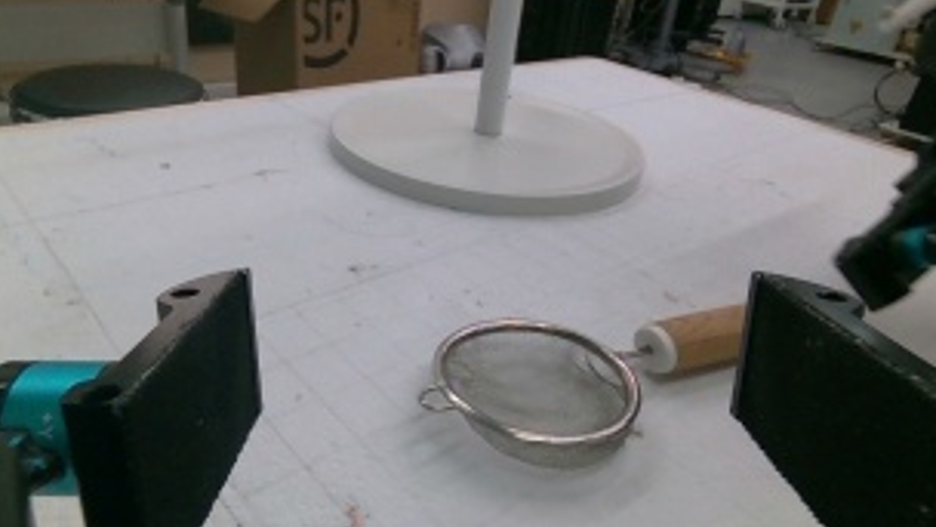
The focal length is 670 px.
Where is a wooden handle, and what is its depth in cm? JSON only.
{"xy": [685, 343], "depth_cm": 25.3}
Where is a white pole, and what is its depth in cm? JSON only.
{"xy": [491, 97], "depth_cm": 43.3}
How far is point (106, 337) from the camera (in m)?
0.247
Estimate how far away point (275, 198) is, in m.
0.360
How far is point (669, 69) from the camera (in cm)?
336.0
